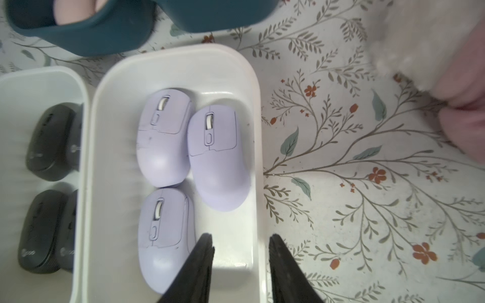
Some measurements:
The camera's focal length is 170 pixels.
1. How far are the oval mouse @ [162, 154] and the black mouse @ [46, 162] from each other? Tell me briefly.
Best guess: 0.177m.
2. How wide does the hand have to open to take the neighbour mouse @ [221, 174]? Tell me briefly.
Best guess: 0.057m.
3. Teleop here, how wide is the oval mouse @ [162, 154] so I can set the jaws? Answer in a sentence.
I'd put it at 0.054m.
